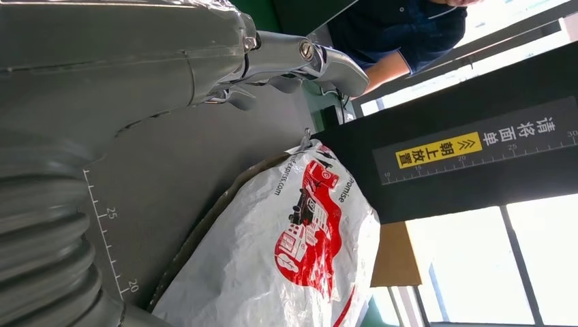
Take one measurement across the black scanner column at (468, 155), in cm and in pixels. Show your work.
True size ≈ 13.8 cm
Opposite edges: (445, 89), (486, 206)
Size in pixels = sqrt((486 - 445)^2 + (206 - 89)^2) = 124 px
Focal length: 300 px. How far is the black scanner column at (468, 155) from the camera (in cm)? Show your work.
Distance from the camera = focal length * true size / size in pixels = 300 * 13.8 / 124 = 33.4 cm
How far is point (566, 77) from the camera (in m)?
0.277
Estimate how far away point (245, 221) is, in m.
0.215
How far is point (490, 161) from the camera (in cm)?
31.6
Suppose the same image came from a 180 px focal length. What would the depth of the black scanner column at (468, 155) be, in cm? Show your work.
Distance from the camera = focal length * true size / size in pixels = 180 * 13.8 / 124 = 20.0 cm
